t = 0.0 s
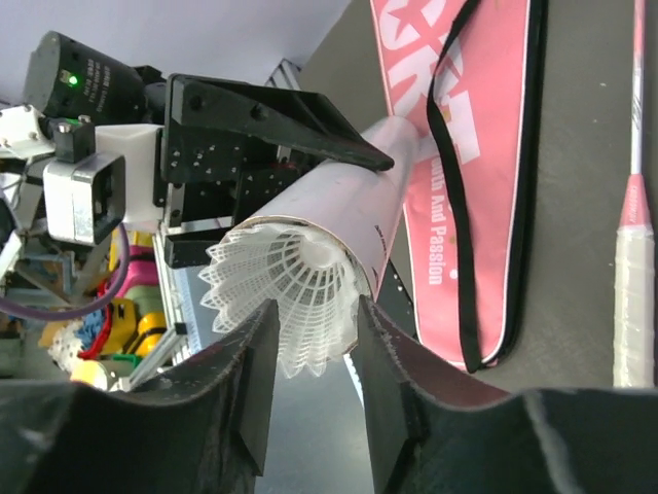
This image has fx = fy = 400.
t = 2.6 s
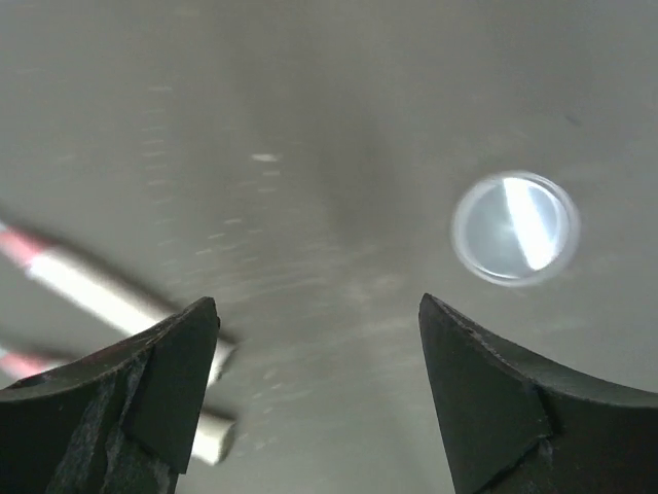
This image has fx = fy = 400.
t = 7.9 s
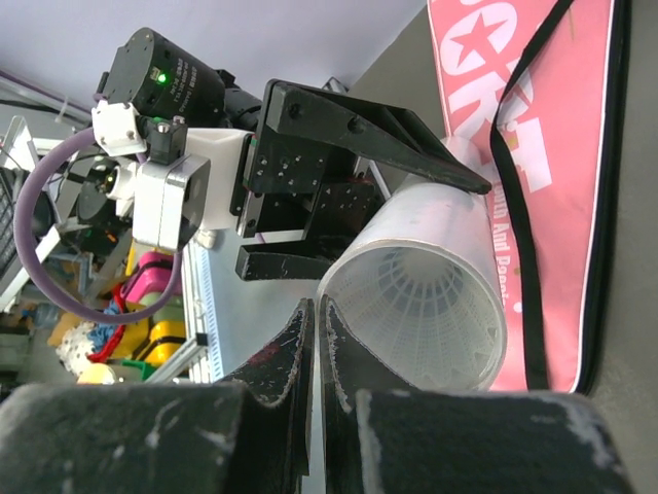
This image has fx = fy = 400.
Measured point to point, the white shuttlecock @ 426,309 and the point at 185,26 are 63cm apart.
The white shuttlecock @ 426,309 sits 17cm from the camera.
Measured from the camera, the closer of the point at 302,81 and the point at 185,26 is the point at 185,26.
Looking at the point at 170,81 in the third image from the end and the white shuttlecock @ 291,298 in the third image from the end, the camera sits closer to the white shuttlecock @ 291,298 in the third image from the end.
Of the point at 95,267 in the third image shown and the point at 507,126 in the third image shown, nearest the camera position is the point at 507,126 in the third image shown.
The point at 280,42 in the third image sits 67cm from the camera.
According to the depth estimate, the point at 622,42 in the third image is 40cm from the camera.
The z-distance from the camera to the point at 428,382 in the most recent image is 15cm.
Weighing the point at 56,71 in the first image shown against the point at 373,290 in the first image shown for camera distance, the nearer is the point at 373,290 in the first image shown.
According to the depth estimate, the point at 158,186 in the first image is 24cm from the camera.
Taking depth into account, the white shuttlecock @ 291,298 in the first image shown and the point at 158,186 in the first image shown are 12cm apart.
